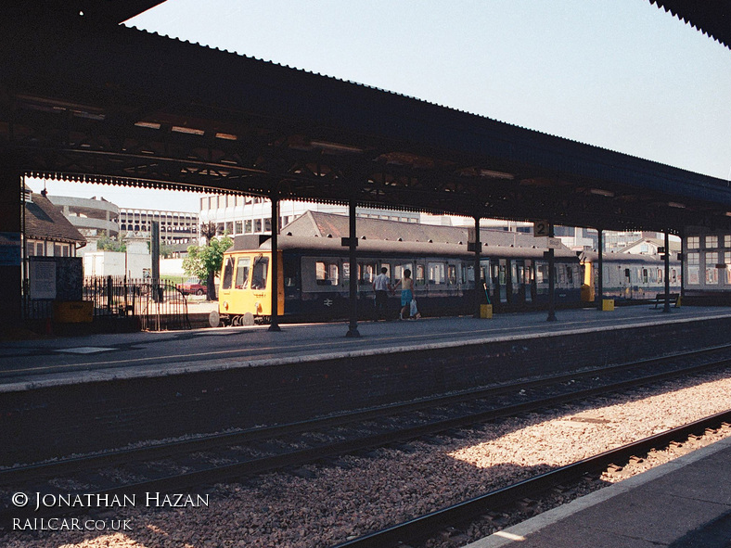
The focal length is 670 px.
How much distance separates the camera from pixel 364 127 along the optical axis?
446 inches

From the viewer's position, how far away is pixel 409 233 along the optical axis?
97.8 feet

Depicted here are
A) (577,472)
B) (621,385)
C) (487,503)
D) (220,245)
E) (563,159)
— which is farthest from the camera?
(220,245)

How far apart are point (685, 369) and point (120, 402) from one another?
12415 millimetres

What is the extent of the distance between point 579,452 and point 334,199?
36.8ft

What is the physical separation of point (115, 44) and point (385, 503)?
248 inches

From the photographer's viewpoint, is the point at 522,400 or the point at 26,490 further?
the point at 522,400

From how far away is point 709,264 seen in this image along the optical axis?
28.7 meters

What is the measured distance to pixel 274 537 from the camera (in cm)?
541

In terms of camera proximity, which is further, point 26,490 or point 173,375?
point 173,375

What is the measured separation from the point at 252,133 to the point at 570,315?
1620 centimetres

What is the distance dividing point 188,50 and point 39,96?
250cm

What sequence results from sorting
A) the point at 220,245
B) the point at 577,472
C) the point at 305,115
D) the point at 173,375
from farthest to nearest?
the point at 220,245, the point at 305,115, the point at 173,375, the point at 577,472

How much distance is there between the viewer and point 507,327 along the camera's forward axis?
18.2 meters

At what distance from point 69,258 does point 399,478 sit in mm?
12084

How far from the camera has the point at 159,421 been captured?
8.49m

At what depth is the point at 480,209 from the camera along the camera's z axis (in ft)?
65.9

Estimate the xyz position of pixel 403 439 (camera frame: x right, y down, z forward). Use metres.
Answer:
(0.48, 2.14, 8.65)

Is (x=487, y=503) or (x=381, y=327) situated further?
(x=381, y=327)

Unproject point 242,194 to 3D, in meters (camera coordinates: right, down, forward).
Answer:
(-3.01, -1.95, 16.39)

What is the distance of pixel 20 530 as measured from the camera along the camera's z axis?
5.48 meters

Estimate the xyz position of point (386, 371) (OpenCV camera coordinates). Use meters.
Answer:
(0.35, 1.64, 11.29)

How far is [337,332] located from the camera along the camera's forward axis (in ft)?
54.6
